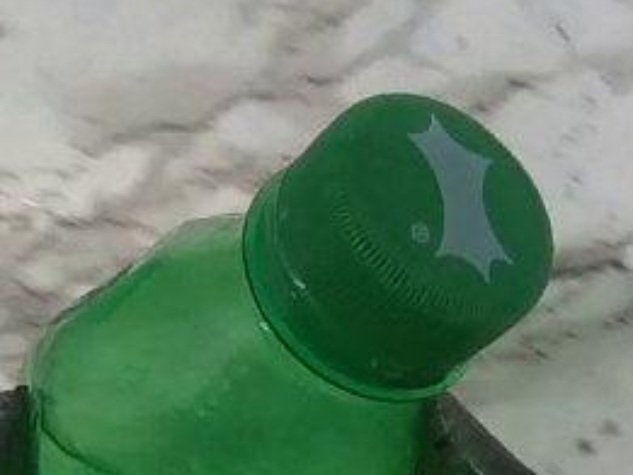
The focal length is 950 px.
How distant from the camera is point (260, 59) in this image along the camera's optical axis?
263 millimetres

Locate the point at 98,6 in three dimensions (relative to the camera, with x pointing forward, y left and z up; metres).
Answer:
(0.274, 0.063, 0.066)

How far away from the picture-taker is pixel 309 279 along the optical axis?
0.13 metres

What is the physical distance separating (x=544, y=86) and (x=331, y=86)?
5.5 centimetres

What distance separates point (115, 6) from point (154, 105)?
0.03 meters

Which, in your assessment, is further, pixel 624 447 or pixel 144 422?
pixel 624 447

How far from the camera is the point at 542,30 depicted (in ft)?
0.81

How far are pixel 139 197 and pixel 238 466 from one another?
14.6cm

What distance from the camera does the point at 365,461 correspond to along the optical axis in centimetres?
14.1

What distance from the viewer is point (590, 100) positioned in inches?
9.59

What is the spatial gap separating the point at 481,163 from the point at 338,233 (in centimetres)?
2.5

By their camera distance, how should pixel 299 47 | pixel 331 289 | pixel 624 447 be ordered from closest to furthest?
pixel 331 289 → pixel 624 447 → pixel 299 47

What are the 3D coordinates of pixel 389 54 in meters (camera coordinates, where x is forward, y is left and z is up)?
(0.255, -0.019, 0.048)

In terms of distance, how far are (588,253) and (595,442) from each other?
48 millimetres

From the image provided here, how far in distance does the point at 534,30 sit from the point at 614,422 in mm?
102

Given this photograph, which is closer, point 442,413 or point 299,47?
point 442,413

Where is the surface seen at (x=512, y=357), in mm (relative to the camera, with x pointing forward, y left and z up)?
(246, -51, -31)

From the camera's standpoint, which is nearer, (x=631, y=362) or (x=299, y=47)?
(x=631, y=362)

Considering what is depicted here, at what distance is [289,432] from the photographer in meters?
0.14

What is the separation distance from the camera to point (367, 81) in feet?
0.84

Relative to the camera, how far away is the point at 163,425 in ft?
0.45

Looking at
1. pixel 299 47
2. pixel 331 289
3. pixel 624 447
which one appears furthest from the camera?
pixel 299 47

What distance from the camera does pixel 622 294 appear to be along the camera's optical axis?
0.24 meters
